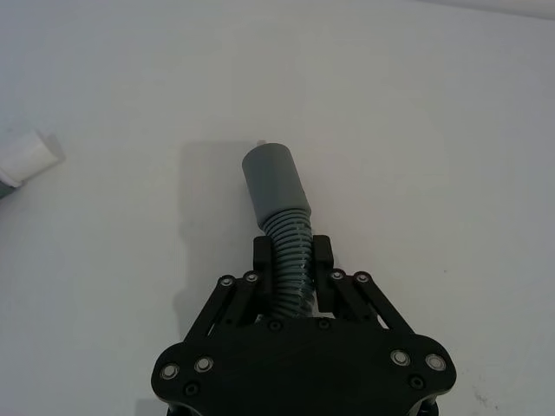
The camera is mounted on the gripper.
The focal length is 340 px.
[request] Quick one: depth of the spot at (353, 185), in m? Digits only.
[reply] 0.206
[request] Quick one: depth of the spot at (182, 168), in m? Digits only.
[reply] 0.214
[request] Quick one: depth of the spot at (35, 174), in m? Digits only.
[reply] 0.208
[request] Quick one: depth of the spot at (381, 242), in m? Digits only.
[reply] 0.189
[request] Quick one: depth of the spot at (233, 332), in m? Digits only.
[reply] 0.115
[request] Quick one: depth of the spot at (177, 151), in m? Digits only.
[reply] 0.219
